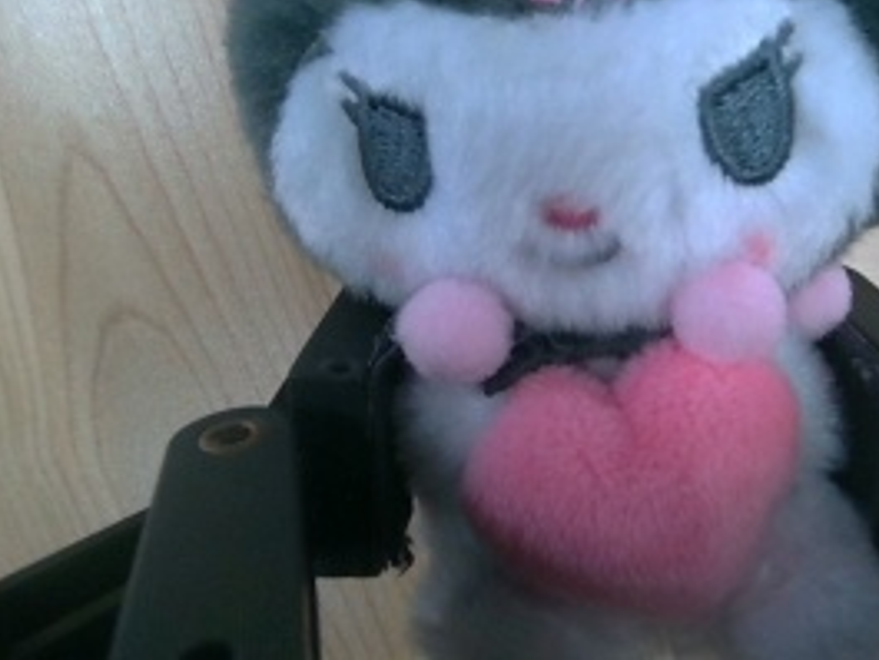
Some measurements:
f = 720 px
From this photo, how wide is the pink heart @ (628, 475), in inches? 1.1
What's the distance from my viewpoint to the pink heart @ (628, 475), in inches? 2.5
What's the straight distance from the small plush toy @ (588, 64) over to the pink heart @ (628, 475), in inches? 1.4
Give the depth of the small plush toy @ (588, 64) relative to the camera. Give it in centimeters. 6.2
